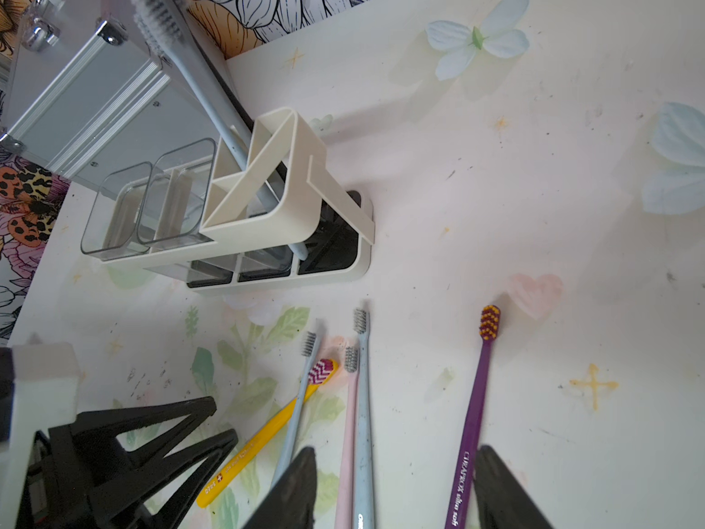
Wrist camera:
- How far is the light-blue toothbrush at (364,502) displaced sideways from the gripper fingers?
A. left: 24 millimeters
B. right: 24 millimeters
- A. left: 24 millimeters
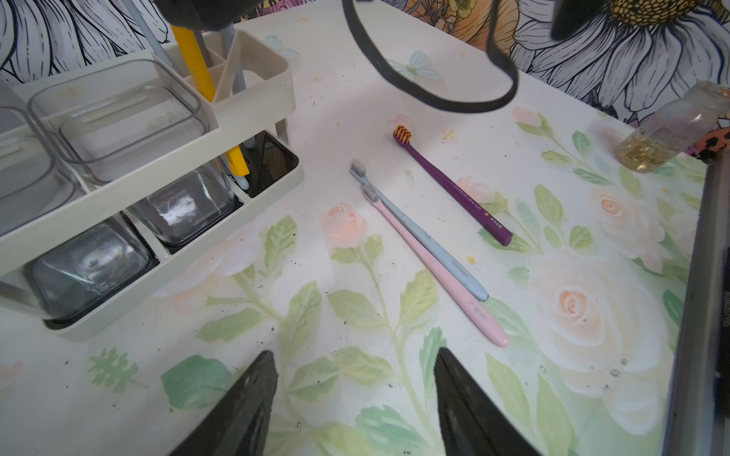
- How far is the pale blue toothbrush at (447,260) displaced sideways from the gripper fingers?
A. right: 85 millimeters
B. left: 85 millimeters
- A. right: 85 millimeters
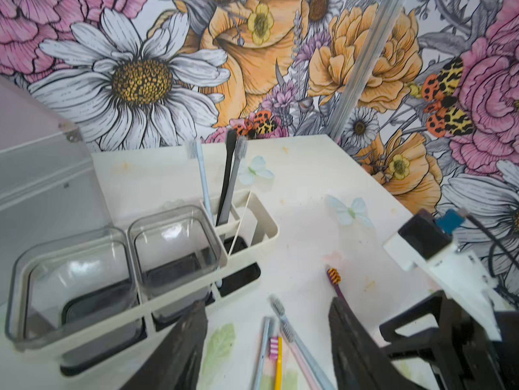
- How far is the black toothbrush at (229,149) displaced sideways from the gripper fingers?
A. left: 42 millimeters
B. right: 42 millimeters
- A. left: 42 millimeters
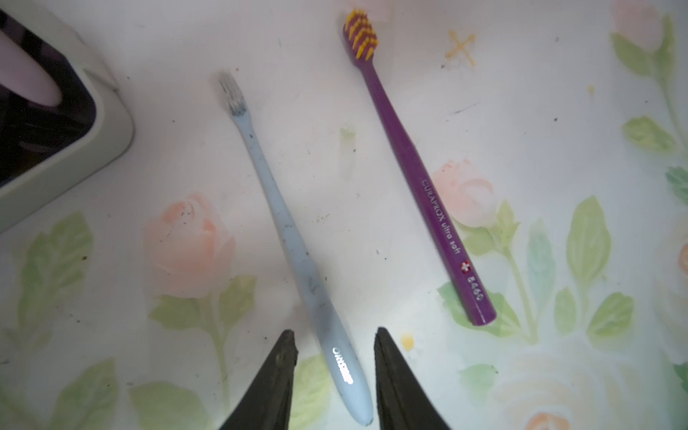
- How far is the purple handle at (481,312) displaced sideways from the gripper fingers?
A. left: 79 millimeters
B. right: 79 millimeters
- B. right: 79 millimeters
